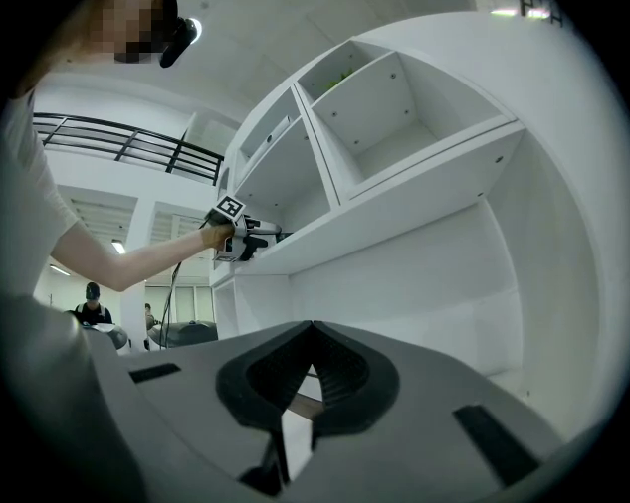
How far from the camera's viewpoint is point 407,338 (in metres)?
0.321

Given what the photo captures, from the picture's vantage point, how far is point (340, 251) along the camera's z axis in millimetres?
409

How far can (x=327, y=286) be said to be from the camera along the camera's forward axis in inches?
19.28

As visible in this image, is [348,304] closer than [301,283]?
Yes

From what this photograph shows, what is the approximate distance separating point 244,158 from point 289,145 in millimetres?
384

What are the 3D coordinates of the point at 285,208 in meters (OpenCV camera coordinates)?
(-0.141, -0.204, 0.684)

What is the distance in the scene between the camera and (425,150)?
0.135m

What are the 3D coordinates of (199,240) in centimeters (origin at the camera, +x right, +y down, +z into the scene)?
(-26.9, -2.6, 29.8)

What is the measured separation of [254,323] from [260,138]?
2.546ft

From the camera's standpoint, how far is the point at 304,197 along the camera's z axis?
2.005 feet

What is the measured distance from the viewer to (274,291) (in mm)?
533

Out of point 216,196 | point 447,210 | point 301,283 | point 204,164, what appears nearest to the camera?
point 447,210

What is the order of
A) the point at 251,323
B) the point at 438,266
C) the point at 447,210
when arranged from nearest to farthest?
1. the point at 447,210
2. the point at 438,266
3. the point at 251,323

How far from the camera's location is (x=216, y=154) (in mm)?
2043

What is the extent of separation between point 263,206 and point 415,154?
60.1 cm

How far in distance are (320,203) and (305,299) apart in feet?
1.207

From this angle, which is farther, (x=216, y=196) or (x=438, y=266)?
(x=216, y=196)

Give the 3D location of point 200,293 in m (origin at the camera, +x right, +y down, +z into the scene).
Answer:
(-4.738, 1.767, 5.215)

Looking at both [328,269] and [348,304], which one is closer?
[348,304]

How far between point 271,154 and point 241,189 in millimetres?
189

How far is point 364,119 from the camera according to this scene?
1.070 ft

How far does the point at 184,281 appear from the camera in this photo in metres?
4.187

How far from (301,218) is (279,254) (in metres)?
0.308
